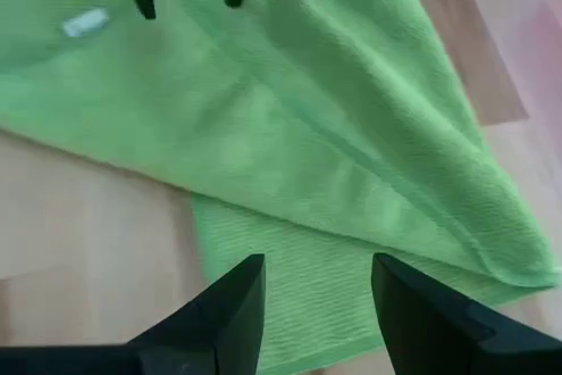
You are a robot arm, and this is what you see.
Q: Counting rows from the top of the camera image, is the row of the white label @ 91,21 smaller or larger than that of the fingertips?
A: Smaller.
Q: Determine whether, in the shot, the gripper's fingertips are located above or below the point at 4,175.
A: Below.
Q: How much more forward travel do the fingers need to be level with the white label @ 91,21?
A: 10.4cm.
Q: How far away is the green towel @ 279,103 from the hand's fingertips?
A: 10.0cm.
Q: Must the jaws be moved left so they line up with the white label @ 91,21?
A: Yes.
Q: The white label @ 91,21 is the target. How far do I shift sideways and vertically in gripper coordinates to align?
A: Left by 10.6cm, up by 7.8cm.
